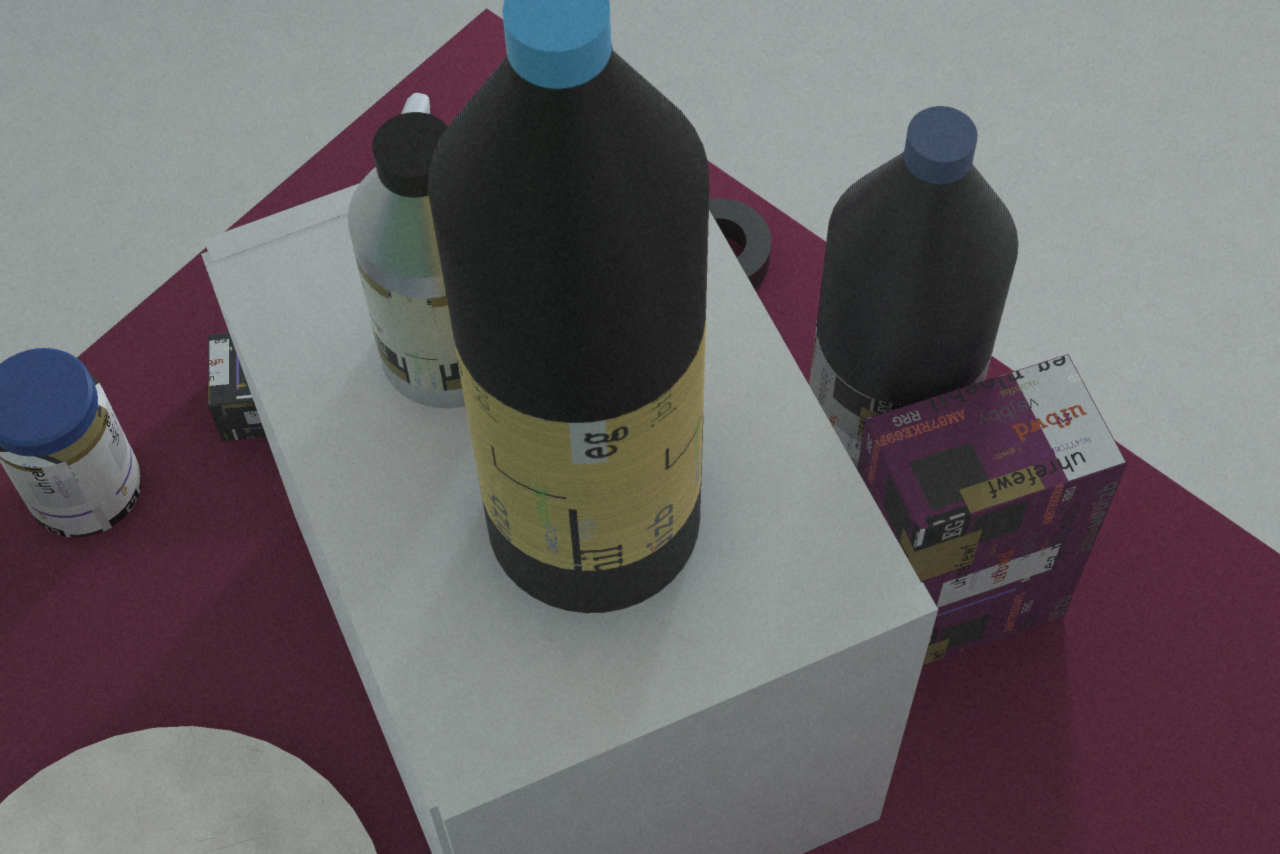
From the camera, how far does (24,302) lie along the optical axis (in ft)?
7.589

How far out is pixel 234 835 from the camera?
1033 millimetres

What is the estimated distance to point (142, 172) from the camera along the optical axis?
2.401 meters

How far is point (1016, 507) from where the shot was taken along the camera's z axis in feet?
3.079

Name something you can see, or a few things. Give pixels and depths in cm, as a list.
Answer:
- bottle [911,279]: 90.2 cm

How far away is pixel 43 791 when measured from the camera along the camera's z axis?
103.0 cm

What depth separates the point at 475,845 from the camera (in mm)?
809

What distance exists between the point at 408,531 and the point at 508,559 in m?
0.052

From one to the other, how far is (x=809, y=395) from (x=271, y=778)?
368mm

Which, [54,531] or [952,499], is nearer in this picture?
[952,499]

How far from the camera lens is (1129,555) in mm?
1110

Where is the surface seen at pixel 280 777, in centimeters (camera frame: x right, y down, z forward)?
(-18.4, 17.9, 103.4)

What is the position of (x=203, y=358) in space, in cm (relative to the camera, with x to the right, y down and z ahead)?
(-25.5, -4.0, 118.0)

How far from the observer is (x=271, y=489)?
1.137 meters

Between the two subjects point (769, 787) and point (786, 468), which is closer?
point (786, 468)

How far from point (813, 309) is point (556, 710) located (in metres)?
0.458

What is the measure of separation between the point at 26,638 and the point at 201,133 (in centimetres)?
142.7

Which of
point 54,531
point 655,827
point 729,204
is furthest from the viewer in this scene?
point 729,204
